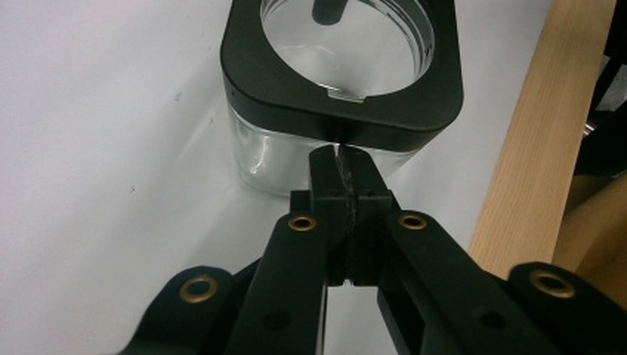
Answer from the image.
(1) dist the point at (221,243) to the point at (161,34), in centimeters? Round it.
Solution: 13 cm.
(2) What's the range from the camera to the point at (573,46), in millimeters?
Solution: 270 mm.
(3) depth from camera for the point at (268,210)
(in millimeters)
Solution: 161 mm.
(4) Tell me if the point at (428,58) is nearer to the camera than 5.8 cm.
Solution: No.
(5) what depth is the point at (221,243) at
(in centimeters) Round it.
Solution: 15 cm.
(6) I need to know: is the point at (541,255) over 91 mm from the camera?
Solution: Yes.
